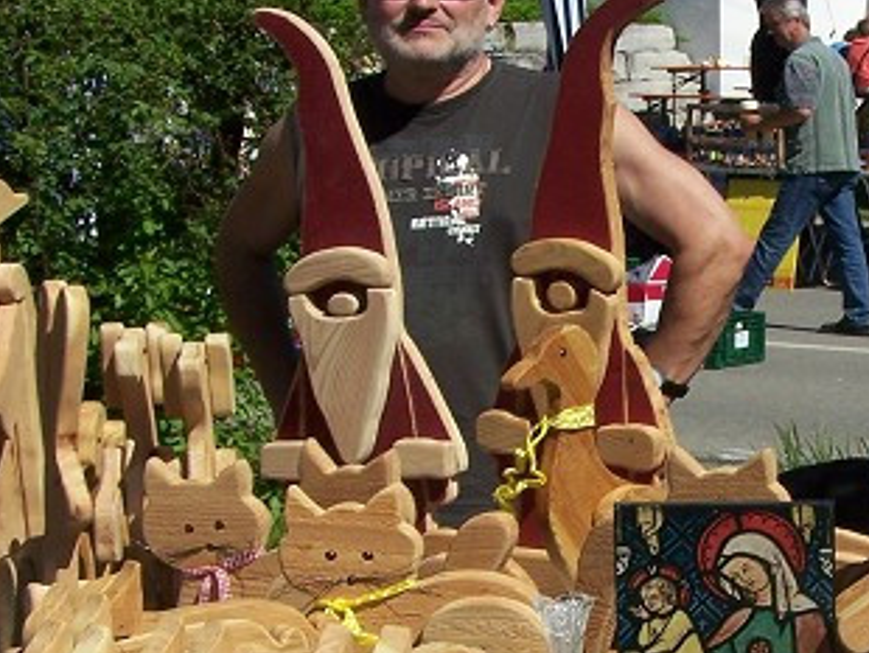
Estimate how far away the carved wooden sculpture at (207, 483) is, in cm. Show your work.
Edge pixels: (152, 329), (219, 601)
Real size: about 33.8 cm
Size in the image = sqrt((219 - 152)^2 + (601 - 329)^2) = 280 px
Focal length: about 2300 px
Distance = focal length * real size / size in the image = 2300 * 33.8 / 280 = 277.6 cm
